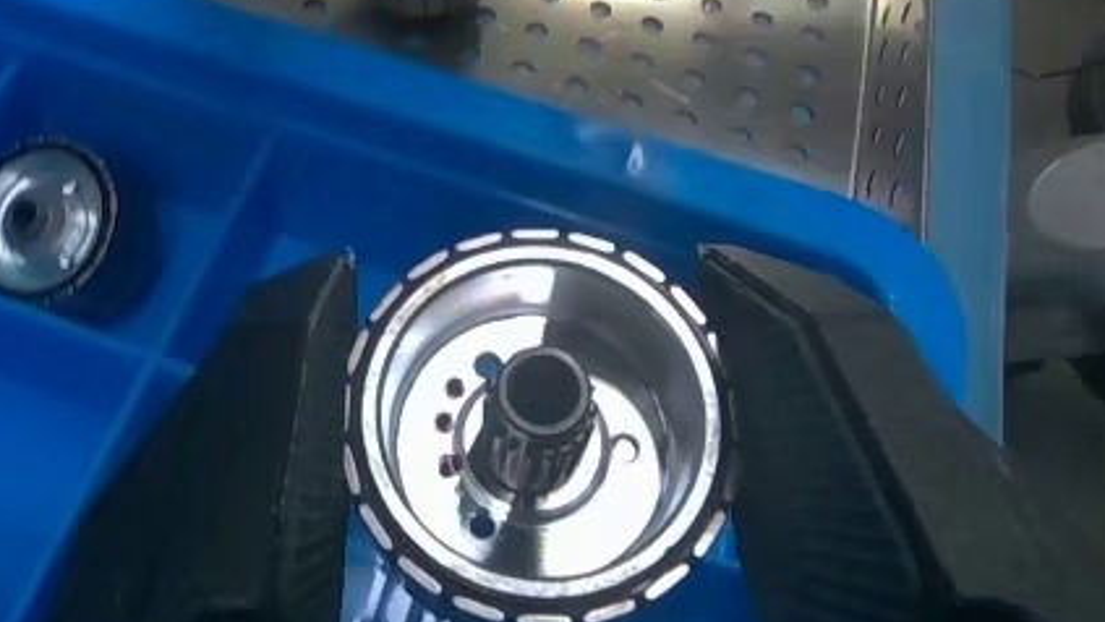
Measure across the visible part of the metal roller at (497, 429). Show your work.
Physical size ≈ 3.6 cm
Opposite edges: (351, 429), (730, 429)
Size in the image = 730 − 351 = 379 px
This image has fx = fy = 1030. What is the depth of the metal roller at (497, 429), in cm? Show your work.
Distance from the camera = focal length × physical size ÷ size in the image = 1030 × 3.6 ÷ 379 = 9.8 cm
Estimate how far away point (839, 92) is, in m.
0.278
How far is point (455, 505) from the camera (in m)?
0.098
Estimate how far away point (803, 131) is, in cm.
26.9
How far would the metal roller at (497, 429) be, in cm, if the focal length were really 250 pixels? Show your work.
Distance from the camera = focal length × physical size ÷ size in the image = 250 × 3.6 ÷ 379 = 2.4 cm
